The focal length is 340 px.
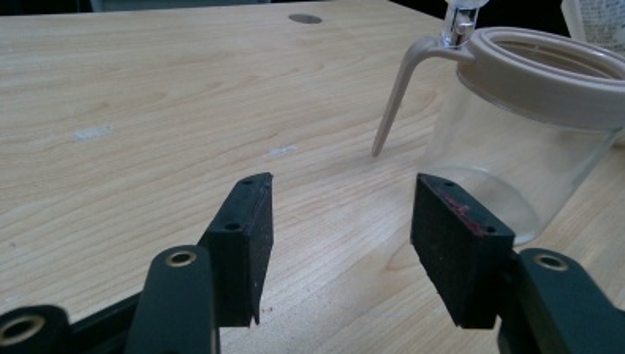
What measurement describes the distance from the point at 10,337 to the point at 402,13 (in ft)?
2.171

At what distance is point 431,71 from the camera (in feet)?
1.280

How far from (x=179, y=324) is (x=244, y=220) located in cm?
2.9

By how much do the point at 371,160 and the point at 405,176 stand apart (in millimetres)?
26

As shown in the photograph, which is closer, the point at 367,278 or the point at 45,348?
the point at 45,348

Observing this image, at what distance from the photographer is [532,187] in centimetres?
16.4

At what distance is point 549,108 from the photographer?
0.452 ft

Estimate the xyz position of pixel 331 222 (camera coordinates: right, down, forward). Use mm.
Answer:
(10, 25, 188)

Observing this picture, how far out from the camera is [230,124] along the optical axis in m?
0.254

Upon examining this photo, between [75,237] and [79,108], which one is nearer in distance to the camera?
[75,237]

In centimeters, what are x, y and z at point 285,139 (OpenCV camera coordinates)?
(-1.9, -2.6, 24.7)

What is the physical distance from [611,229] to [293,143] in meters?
0.208

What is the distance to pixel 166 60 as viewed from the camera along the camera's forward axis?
32.9cm

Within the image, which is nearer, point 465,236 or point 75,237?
point 465,236

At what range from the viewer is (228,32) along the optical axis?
0.414 m

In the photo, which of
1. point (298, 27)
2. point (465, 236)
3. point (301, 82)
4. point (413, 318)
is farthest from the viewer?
point (298, 27)

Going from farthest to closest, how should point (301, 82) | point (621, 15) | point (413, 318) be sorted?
point (301, 82) > point (621, 15) > point (413, 318)

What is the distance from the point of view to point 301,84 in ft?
1.057

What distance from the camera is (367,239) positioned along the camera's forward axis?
18.1 cm

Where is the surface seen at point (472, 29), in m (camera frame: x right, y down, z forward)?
(0.071, -0.066, 0.154)

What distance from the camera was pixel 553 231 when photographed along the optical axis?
0.203 meters

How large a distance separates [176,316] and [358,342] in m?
0.103

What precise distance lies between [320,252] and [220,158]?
0.094 meters
